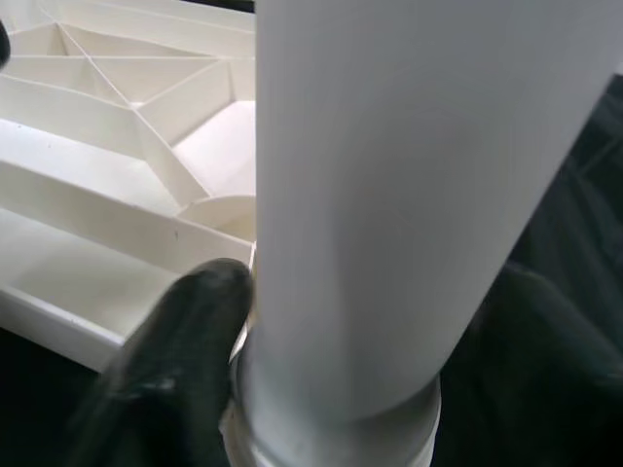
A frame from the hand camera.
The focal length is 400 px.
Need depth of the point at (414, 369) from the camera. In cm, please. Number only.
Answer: 6.0
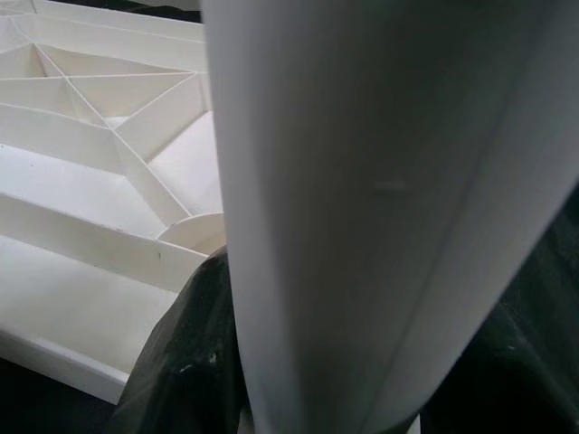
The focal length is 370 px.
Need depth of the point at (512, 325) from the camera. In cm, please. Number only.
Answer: 6.0
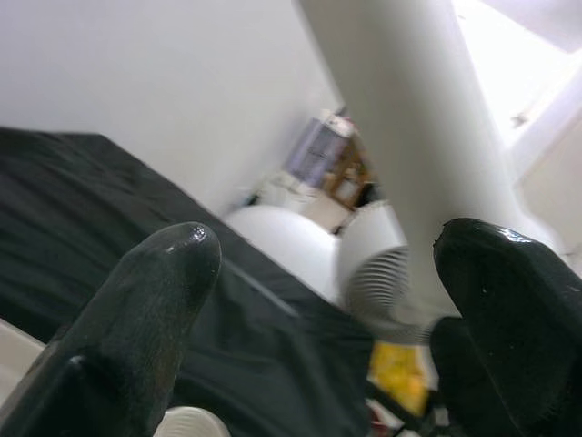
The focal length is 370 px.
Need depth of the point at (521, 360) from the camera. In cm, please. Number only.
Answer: 6.8
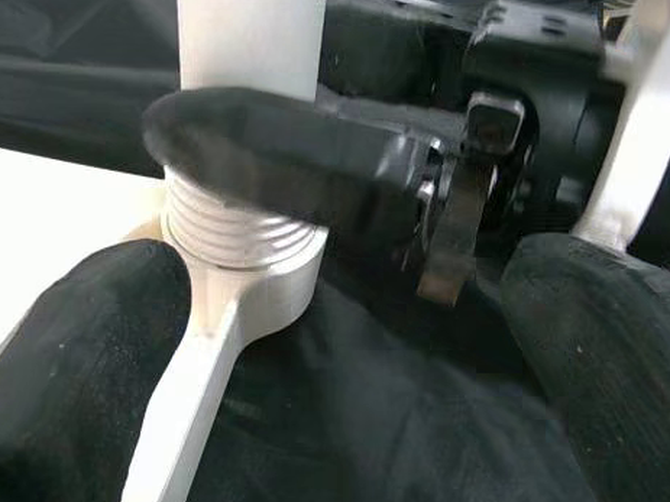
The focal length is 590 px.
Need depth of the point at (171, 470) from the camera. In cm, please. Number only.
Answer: 13.8
